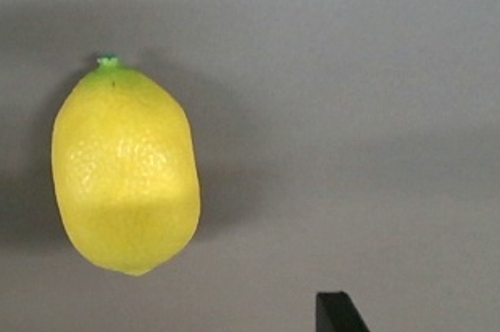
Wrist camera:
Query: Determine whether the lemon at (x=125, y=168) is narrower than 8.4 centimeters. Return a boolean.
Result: true
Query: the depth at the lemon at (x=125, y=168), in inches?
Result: The camera is 9.4 inches from the lemon at (x=125, y=168).
